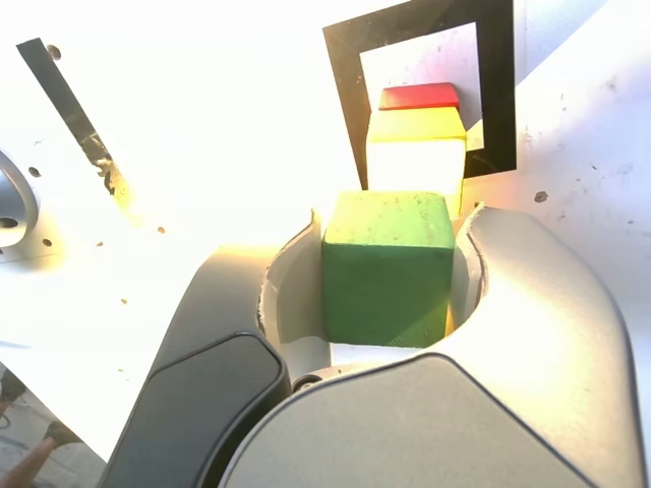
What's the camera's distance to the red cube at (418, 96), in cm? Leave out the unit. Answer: 20.4
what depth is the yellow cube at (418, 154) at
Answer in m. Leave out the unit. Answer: 0.159
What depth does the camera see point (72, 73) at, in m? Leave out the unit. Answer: 0.253
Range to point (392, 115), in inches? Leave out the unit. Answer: 7.3
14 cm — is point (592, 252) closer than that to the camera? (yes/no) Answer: No.
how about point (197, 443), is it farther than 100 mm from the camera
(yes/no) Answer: No.
